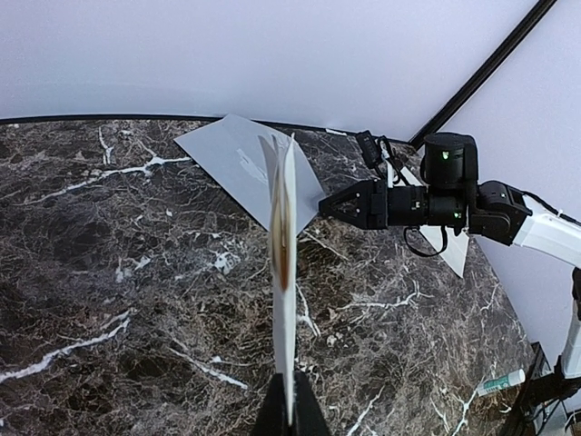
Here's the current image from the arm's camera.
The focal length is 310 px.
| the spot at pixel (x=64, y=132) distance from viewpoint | 332 millimeters. |
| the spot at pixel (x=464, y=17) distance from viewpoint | 509 millimeters. |
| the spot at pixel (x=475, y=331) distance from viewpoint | 506 millimeters. |
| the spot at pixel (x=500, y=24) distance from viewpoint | 555 millimeters. |
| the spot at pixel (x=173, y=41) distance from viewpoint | 359 millimeters. |
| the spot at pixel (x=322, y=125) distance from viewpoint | 670 millimeters. |
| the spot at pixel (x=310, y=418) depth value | 65 millimeters. |
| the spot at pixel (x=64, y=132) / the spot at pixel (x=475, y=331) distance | 768 millimeters. |
